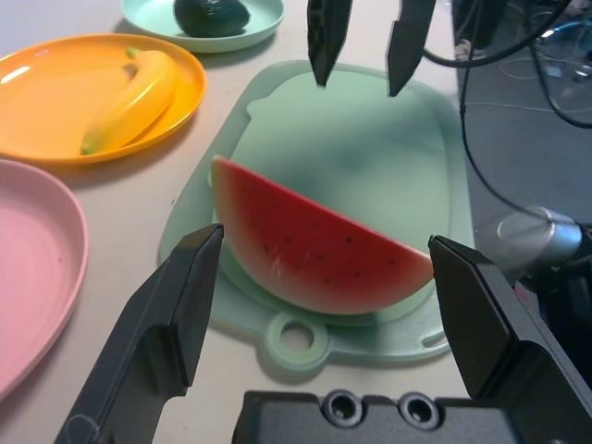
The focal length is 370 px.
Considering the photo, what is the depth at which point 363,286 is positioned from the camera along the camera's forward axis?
0.190 meters

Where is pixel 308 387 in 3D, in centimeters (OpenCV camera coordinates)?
(0.7, 8.9, 19.8)

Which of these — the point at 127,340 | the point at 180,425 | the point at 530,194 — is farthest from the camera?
the point at 530,194

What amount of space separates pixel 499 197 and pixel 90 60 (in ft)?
5.043

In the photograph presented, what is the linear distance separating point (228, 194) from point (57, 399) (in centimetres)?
13.9

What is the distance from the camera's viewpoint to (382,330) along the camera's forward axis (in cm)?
21.7

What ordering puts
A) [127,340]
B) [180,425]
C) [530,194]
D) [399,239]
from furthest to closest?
[530,194] → [399,239] → [180,425] → [127,340]

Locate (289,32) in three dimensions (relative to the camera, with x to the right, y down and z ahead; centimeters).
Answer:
(-0.8, -24.8, 47.2)

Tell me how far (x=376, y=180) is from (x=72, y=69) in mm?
329

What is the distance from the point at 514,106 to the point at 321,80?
6.879 feet

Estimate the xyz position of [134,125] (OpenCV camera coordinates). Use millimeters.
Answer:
(-135, -83, 305)

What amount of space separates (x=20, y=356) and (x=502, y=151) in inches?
74.79

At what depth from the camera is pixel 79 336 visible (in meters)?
0.210

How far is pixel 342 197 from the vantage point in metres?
0.288

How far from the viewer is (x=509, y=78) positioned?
2109mm

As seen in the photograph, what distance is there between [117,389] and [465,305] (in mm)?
85

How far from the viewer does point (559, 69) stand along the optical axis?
2.165 metres

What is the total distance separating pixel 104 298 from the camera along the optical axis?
0.226 metres

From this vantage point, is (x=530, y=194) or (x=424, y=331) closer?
(x=424, y=331)

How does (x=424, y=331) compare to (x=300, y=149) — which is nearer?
(x=424, y=331)

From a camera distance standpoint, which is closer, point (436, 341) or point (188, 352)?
point (188, 352)

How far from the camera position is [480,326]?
0.090 m

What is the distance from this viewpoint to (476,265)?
0.098 m
